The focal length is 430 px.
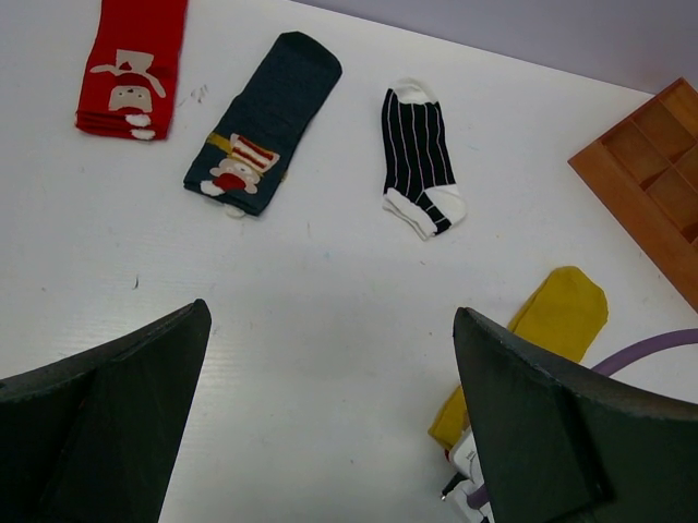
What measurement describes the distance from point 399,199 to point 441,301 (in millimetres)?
117

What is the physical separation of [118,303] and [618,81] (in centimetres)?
76.9

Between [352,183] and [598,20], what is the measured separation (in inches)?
16.60

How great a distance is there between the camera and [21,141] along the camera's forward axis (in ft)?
1.257

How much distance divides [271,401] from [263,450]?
3.9cm

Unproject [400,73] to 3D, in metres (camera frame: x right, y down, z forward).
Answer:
(0.069, -0.245, 0.545)

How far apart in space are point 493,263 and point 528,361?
40.7cm

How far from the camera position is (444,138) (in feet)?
1.688

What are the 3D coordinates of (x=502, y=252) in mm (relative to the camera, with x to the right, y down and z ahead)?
(178, -14, 490)

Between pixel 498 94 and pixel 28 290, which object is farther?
pixel 498 94

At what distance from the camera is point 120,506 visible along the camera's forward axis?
9.3 centimetres

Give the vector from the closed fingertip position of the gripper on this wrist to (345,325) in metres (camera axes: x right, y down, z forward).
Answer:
(0.004, 0.040, 0.259)

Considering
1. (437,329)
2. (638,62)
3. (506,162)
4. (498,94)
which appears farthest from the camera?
(638,62)

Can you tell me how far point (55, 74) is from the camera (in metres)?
0.414

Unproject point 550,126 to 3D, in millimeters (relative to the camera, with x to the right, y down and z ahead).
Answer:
(282, -191, 588)

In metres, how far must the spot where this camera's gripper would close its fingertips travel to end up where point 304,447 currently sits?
0.254

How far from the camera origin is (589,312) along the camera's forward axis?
48.7 cm

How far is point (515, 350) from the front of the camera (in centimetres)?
10.1

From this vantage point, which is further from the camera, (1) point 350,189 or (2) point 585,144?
(2) point 585,144

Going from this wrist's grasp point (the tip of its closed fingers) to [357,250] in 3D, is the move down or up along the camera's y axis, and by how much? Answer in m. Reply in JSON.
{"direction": "up", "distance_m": 0.032}

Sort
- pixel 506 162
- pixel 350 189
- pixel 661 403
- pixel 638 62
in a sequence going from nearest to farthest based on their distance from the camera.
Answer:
pixel 661 403 → pixel 350 189 → pixel 506 162 → pixel 638 62

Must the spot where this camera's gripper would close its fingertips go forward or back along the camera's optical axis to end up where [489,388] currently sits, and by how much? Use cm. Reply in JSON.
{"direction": "back", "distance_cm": 3.7}

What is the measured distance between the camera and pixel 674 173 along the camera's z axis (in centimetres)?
56.4

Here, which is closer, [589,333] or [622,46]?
[589,333]

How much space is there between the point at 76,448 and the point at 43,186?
383 millimetres

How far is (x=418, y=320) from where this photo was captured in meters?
0.431

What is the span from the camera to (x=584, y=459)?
67 millimetres
